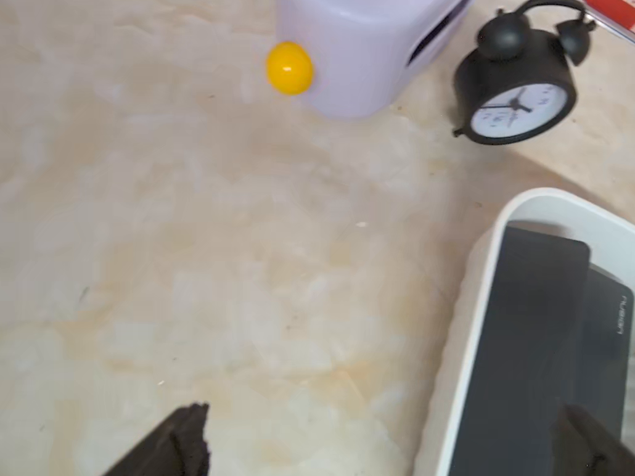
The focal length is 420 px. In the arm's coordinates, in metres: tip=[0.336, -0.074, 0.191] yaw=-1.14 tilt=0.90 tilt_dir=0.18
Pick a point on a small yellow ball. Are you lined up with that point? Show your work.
Small yellow ball: at (290, 65)
Spot straight below the gripper: (291, 396)
Error right in the image: about -0.022 m
Error up in the image: about 0.175 m
Image right, in the arm's axes = (cos(yaw), sin(yaw)) = (cos(-1.14), sin(-1.14)) = (0.418, -0.909)
Image up, in the arm's axes = (-sin(yaw), cos(yaw)) = (0.909, 0.418)
Move = error right * image right + error up * image up = -0.022 * (0.418, -0.909) + 0.175 * (0.909, 0.418) = (0.150, 0.093) m
Target = tip + move = (0.336, -0.074) + (0.150, 0.093) = (0.486, 0.019) m
Length of the move = sqrt(0.150^2 + 0.093^2) = 0.176 m
Lined up (within 0.02 m)? 0.176 >= 0.02, so no
